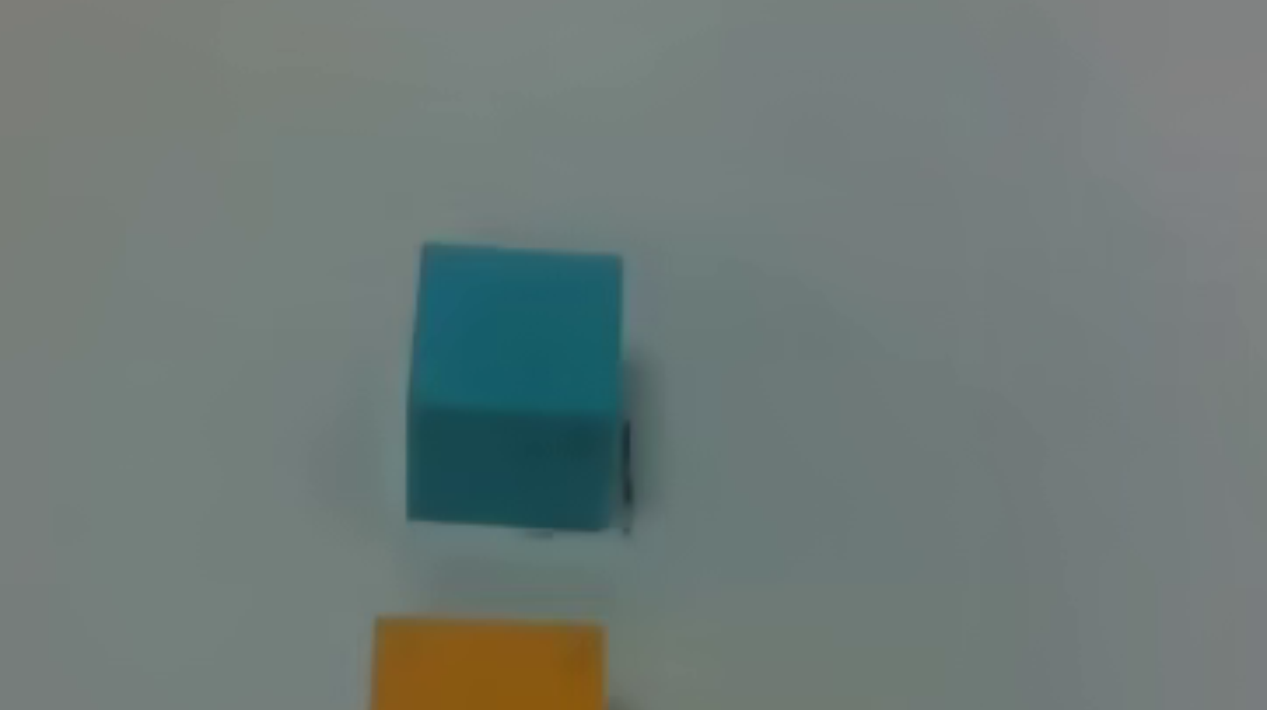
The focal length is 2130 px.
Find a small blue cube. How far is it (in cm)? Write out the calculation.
Position in the image: (516, 344)
Opposite edges: (508, 523), (525, 255)
Span in the image = sqrt((525 - 508)**2 + (523 - 255)**2) = 269 px
Physical span ~ 5.4 cm
Distance from the camera = focal length * physical span / span in the image = 2130 * 5.4 / 269 = 42.8 cm
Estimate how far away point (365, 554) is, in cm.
42.6
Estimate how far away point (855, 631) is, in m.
0.420
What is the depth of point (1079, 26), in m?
0.525
